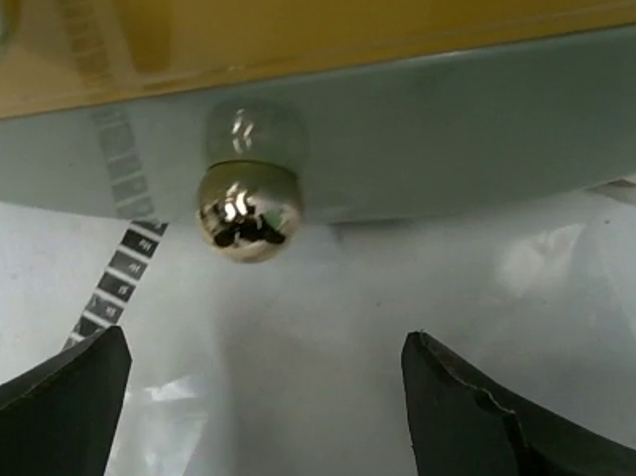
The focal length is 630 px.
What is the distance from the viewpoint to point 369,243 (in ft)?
0.59

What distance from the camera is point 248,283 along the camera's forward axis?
0.625 ft

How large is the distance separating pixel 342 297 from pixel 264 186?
70 millimetres

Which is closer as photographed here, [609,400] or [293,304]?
[609,400]

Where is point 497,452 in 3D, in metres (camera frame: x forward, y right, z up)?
(0.086, 0.025, -0.030)

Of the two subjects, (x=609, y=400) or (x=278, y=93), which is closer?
(x=278, y=93)

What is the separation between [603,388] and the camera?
0.487ft

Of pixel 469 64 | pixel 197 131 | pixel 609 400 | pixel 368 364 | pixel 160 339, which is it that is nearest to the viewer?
pixel 469 64

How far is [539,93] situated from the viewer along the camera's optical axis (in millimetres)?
95

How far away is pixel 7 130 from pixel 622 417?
147 millimetres

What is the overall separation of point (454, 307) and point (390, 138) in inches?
2.78

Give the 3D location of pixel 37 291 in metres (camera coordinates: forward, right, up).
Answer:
(0.223, -0.102, -0.019)

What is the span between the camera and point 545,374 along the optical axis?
0.504ft

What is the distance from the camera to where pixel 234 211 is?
0.11m

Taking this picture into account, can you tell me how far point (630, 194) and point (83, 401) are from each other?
0.446ft

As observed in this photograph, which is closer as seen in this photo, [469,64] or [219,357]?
[469,64]

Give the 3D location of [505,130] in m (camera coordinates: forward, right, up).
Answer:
(0.105, 0.031, 0.018)

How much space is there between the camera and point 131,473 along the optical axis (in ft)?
0.58

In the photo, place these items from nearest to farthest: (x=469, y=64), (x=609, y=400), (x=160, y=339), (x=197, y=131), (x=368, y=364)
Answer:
(x=469, y=64) → (x=197, y=131) → (x=609, y=400) → (x=368, y=364) → (x=160, y=339)

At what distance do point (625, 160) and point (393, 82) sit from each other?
0.05 m

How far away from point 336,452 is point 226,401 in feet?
0.12

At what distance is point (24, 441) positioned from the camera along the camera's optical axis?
0.09 m

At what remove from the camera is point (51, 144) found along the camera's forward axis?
0.397 ft
